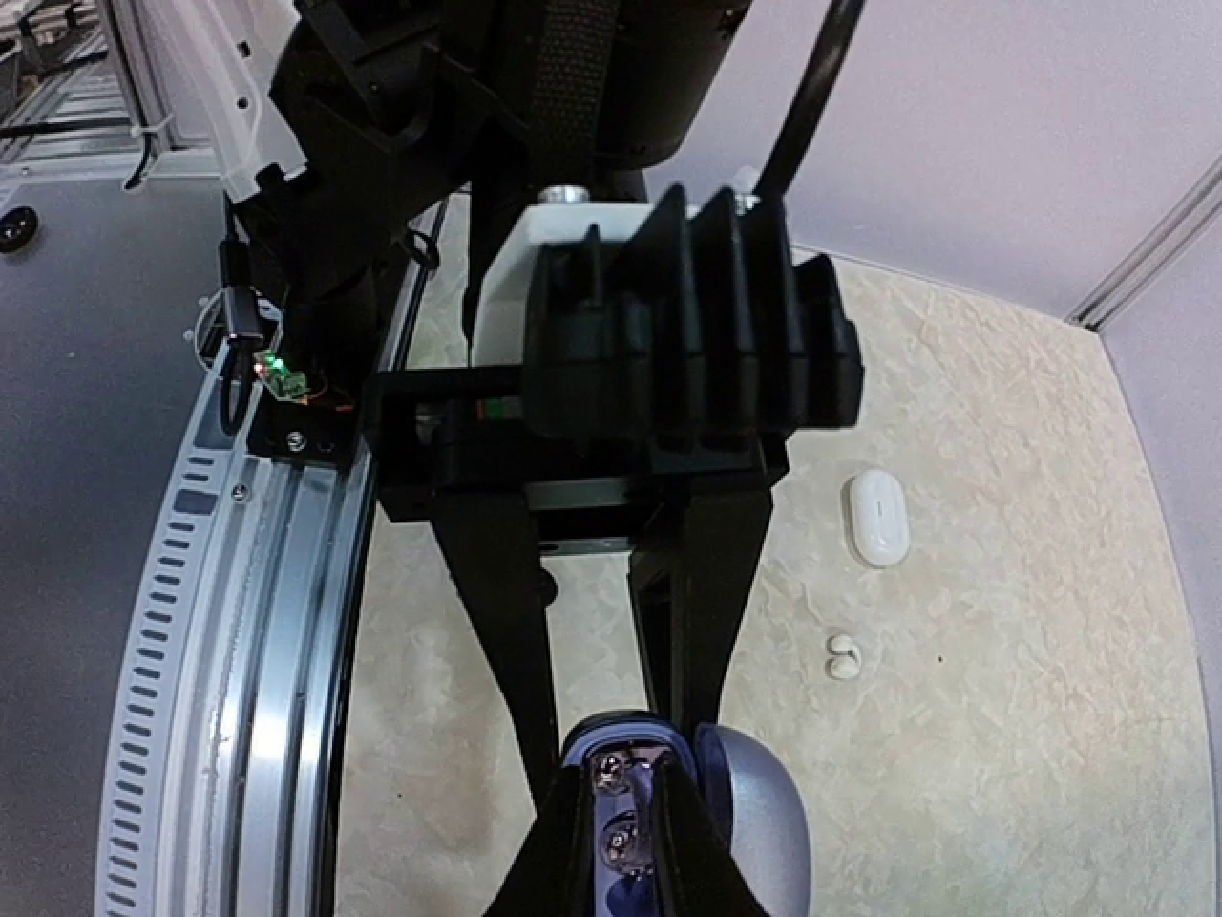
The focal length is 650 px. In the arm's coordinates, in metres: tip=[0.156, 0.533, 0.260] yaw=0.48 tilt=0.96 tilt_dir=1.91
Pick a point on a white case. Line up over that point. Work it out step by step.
White case: at (875, 516)
Where the gripper would land: (599, 792)
Error right in the picture ≈ 0.215 m
Error up in the picture ≈ 0.158 m
Picture right, in the arm's axes = (cos(yaw), sin(yaw)) = (cos(0.48), sin(0.48)) = (0.887, 0.462)
Picture up, in the arm's axes = (-sin(yaw), cos(yaw)) = (-0.462, 0.887)
Move = error right × picture right + error up × picture up = 0.215 × (0.887, 0.462) + 0.158 × (-0.462, 0.887) = (0.118, 0.239) m
Target = tip + move = (0.156, 0.533) + (0.118, 0.239) = (0.274, 0.772) m
Length of the move = √(0.118² + 0.239²) = 0.267 m
Lined up before moving (within 0.02 m)? 0.267 ≥ 0.02, so no
